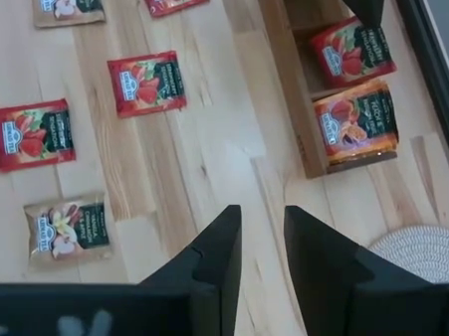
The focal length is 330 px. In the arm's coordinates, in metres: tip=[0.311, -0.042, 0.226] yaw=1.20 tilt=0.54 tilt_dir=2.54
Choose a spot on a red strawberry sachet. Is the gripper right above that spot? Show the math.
Red strawberry sachet: at (33, 129)
Spot straight below the gripper: (212, 215)
Error right in the image ≈ -0.185 m
Error up in the image ≈ 0.085 m
Image right, in the arm's axes = (cos(yaw), sin(yaw)) = (cos(1.20), sin(1.20)) = (0.362, 0.932)
Image up, in the arm's axes = (-sin(yaw), cos(yaw)) = (-0.932, 0.362)
Move = error right × image right + error up × image up = -0.185 × (0.362, 0.932) + 0.085 × (-0.932, 0.362) = (-0.146, -0.142) m
New position = tip + move = (0.311, -0.042) + (-0.146, -0.142) = (0.165, -0.184) m
Length of the move = √((-0.146)² + (-0.142)²) = 0.204 m
Lined up (within 0.02 m)? 0.204 ≥ 0.02, so no
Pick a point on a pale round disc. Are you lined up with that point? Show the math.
Pale round disc: at (428, 250)
Spot straight below the gripper: (212, 215)
Error right in the image ≈ 0.246 m
Error up in the image ≈ -0.040 m
Image right, in the arm's axes = (cos(yaw), sin(yaw)) = (cos(1.20), sin(1.20)) = (0.362, 0.932)
Image up, in the arm's axes = (-sin(yaw), cos(yaw)) = (-0.932, 0.362)
Move = error right × image right + error up × image up = 0.246 × (0.362, 0.932) + (-0.040) × (-0.932, 0.362) = (0.126, 0.215) m
New position = tip + move = (0.311, -0.042) + (0.126, 0.215) = (0.437, 0.173) m
Length of the move = √(0.126² + 0.215²) = 0.249 m
Lined up (within 0.02 m)? 0.249 ≥ 0.02, so no
